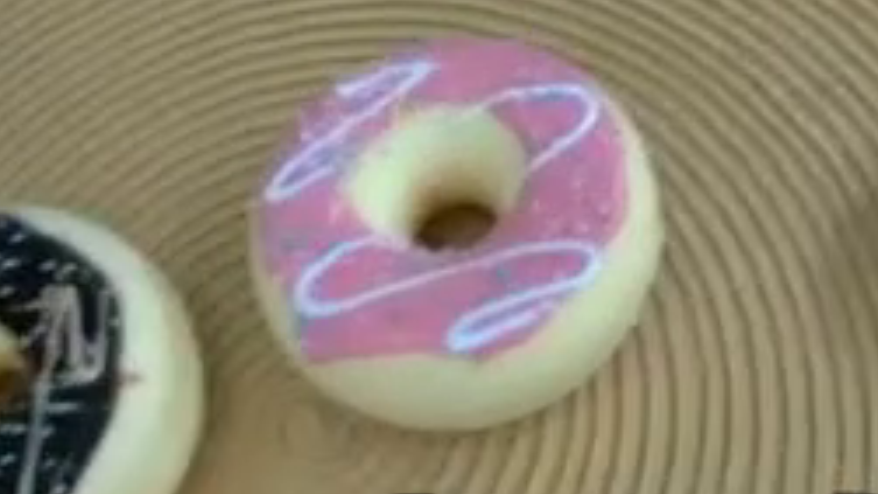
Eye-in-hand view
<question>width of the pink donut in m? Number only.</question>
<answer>0.078</answer>
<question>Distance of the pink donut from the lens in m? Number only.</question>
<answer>0.207</answer>
